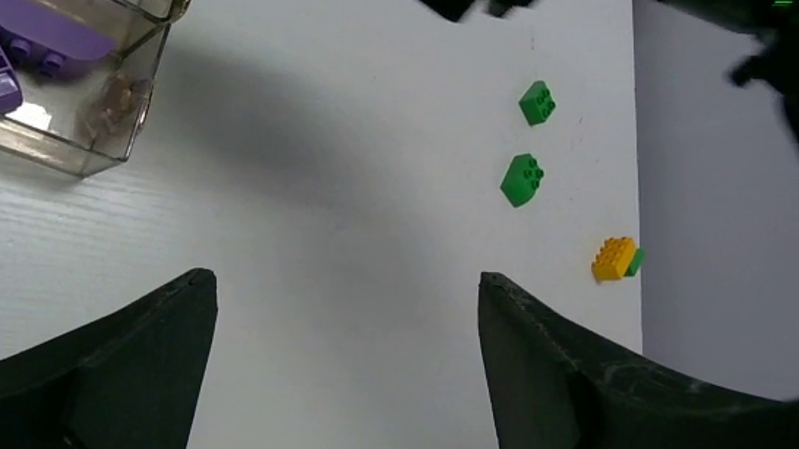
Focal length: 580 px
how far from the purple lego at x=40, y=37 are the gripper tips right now 23.4 cm
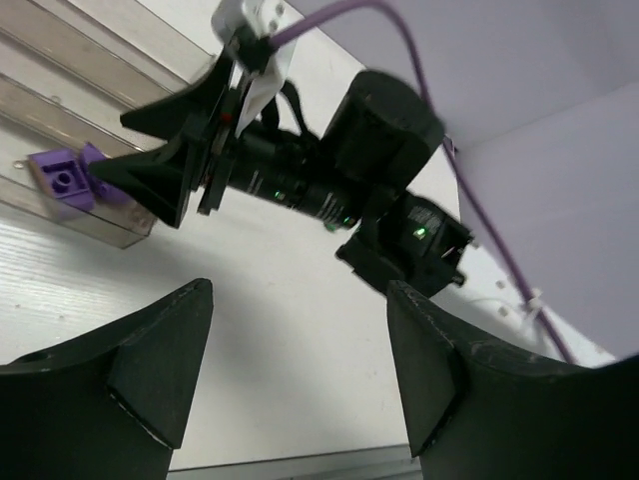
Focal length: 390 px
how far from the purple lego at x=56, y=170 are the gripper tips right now 32.2 cm
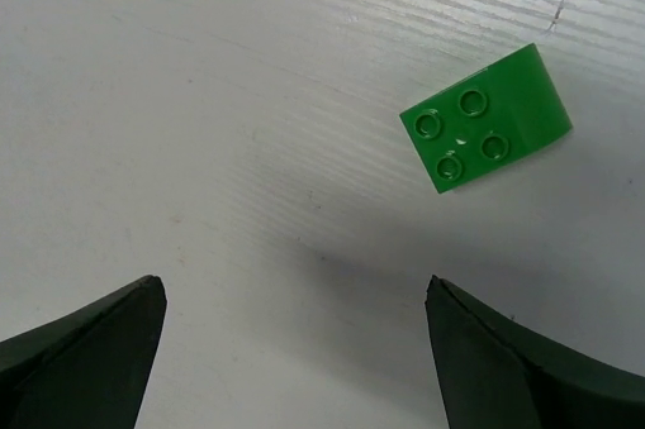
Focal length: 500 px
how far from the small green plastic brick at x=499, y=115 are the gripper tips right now 8.6 cm
